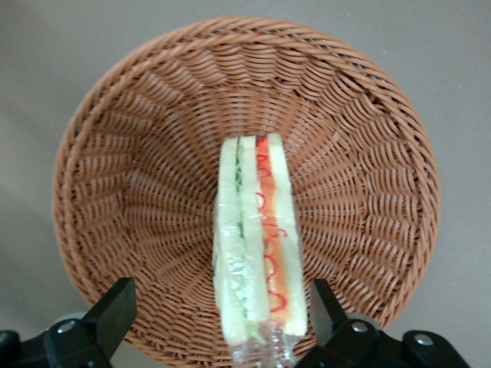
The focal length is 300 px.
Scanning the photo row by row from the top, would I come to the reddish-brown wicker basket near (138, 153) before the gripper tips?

yes

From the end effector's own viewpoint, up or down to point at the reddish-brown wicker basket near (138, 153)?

up

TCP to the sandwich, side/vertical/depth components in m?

right by 0.018, up by 0.016, forward by 0.027

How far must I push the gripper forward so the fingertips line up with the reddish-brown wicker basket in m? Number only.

0.109

